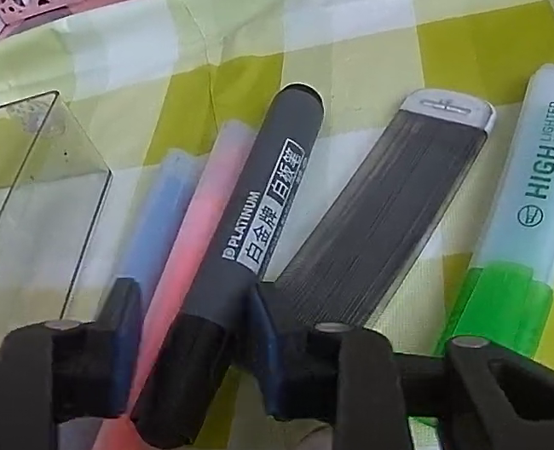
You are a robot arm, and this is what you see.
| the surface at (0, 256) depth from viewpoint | 0.23 m |
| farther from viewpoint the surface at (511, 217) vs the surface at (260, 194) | the surface at (260, 194) |
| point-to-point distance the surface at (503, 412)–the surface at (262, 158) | 0.13 m |
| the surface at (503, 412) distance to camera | 0.07 m |
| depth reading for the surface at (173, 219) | 0.20 m |
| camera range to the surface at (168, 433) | 0.15 m |
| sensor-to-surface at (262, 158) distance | 0.20 m |
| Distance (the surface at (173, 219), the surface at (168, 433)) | 0.08 m |
